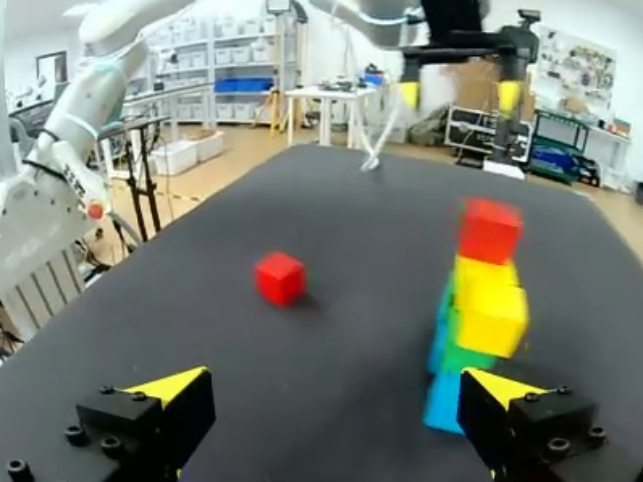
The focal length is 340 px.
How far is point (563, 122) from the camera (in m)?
3.365
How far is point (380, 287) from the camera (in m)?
0.321
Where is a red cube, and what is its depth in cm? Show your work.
Position in the image: (278, 272)
Edges: (280, 253), (280, 304)
Span in pixels = 304 - 253 = 51 px
True span: about 4.6 cm
Depth = focal length * true span / span in pixels = 340 * 4.6 / 51 = 30.7 cm
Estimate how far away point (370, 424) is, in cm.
19.6
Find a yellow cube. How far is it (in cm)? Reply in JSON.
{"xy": [493, 314], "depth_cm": 16.0}
